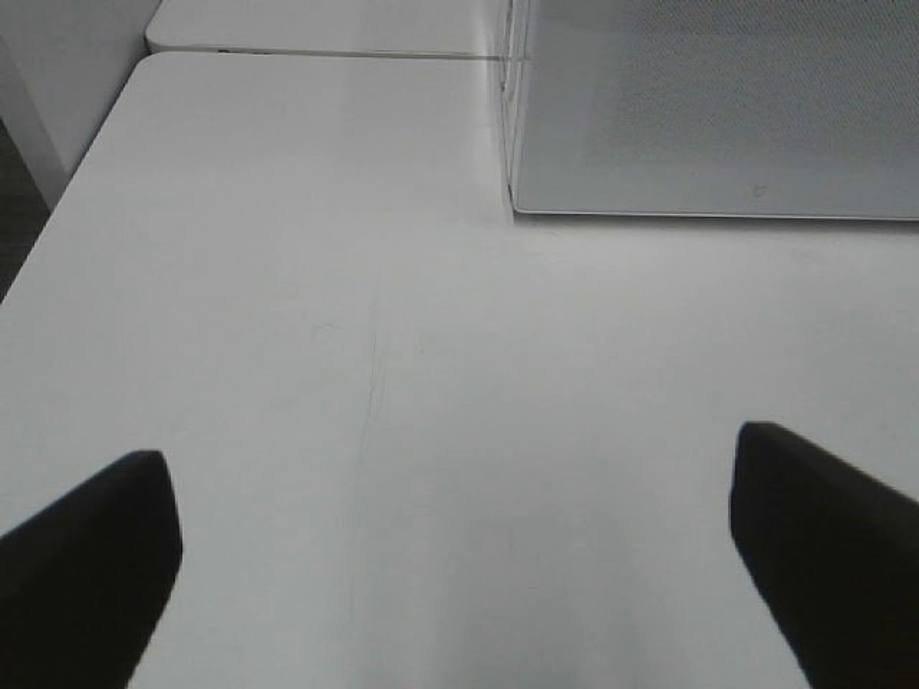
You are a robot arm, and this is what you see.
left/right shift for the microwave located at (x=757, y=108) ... Right 0.200 m
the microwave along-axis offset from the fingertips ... 0.375 m
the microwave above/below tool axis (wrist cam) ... Up 0.032 m
